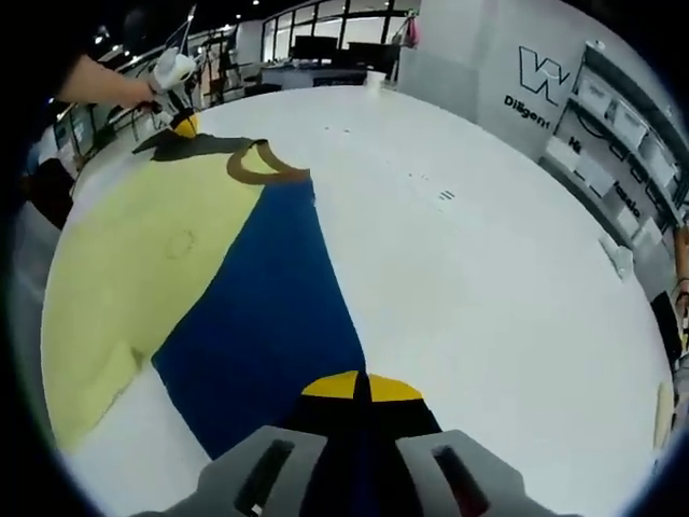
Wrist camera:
So which is further, point (423, 249) or point (312, 339)? Answer in JSON.
Answer:
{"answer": "point (423, 249)"}
Guess how far point (205, 373) is from the lens. Give it in cm. Answer in JSON.
Answer:
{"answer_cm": 10.1}
Point (307, 184) from point (423, 249), distance? Give it in cm. Answer in JSON.
Answer:
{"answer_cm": 12.8}
What's the depth of point (307, 184) in this frame? Give it in cm. Answer in JSON.
Answer:
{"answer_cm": 21.3}
Looking at this photo, what's the depth of point (349, 108)? Give it in cm. Answer in JSON.
Answer:
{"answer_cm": 44.0}
Could you tell me how far apart point (303, 307) and point (312, 339) really are? Give it in cm. Answer in JSON.
Answer:
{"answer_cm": 2.2}
What is the direct line distance between point (349, 108) and point (269, 382)? Give it in cm. Answer in JSON.
Answer:
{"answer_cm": 55.4}
